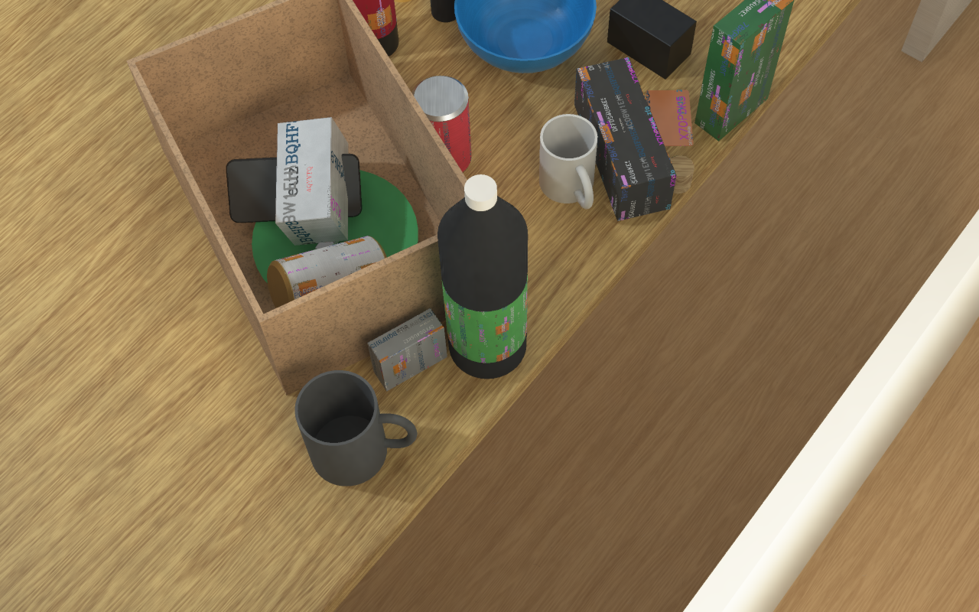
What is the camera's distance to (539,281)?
1498 mm

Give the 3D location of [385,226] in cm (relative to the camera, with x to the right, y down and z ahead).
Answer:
(-12.3, -9.4, 152.8)

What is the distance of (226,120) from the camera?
5.253 ft

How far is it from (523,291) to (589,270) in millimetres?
205

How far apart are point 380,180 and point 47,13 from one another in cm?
54.0

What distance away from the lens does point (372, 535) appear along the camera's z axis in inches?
53.26

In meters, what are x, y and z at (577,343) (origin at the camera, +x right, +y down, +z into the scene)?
(0.169, 0.072, 2.500)

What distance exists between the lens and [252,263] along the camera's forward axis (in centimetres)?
151.4

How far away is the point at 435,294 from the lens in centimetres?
141.5

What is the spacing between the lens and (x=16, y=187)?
157.7 cm

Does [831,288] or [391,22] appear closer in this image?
[391,22]

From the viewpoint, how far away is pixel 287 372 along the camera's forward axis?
1.393 meters

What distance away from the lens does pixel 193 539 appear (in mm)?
1355

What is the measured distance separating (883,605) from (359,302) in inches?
51.85

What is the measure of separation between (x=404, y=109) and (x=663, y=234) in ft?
4.092

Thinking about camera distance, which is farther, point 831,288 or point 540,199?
point 831,288

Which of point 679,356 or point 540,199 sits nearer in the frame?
point 540,199

